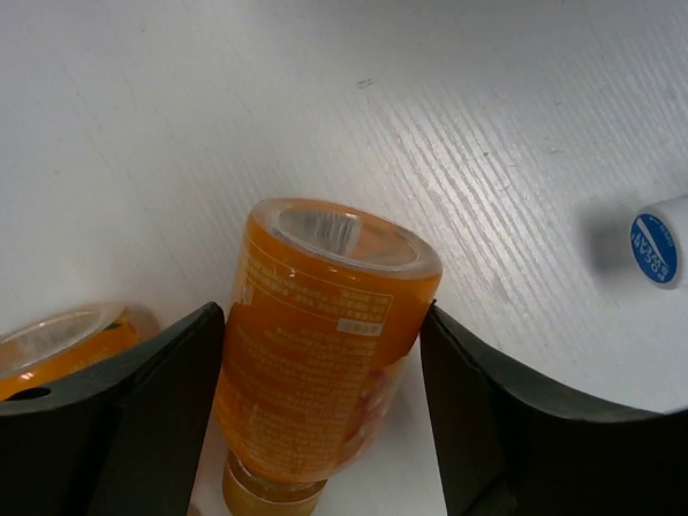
Q: Find an orange bottle and give the pixel.
A: x=318, y=362
Q: Let me know the depth of the spot at pixel x=454, y=446.
A: approximately 0.10 m
Q: What is the depth value of the spot at pixel x=357, y=416?
A: approximately 0.13 m
